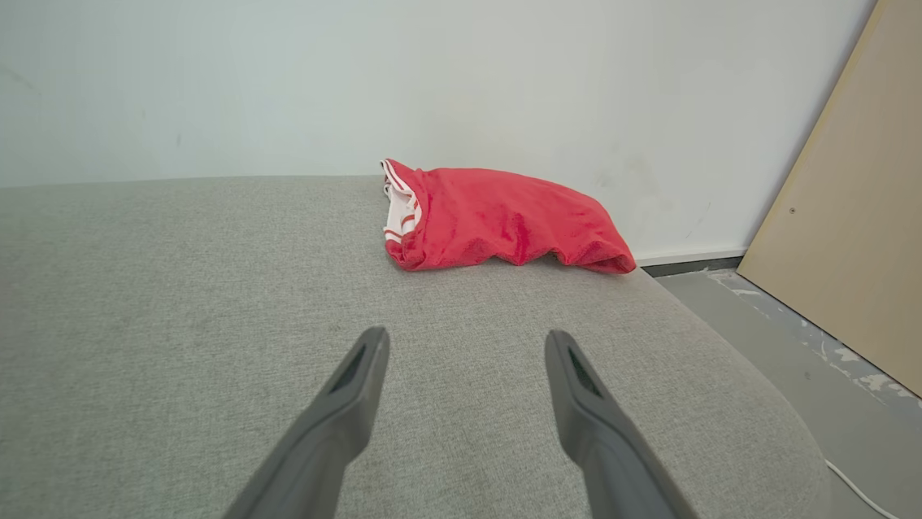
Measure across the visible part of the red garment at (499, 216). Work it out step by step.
Real size ≈ 19.7 cm
Edge pixels: (389, 215), (609, 217)
Size in pixels = √((609 - 389)² + (217 - 215)²) = 220 px
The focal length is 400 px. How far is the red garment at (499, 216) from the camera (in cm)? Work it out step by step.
Depth = focal length × real size / size in pixels = 400 × 19.7 / 220 = 35.8 cm
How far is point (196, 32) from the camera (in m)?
0.483
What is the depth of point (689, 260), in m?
1.066
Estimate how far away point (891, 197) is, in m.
0.789
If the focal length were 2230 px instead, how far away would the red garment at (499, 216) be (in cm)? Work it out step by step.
Depth = focal length × real size / size in pixels = 2230 × 19.7 / 220 = 199.7 cm
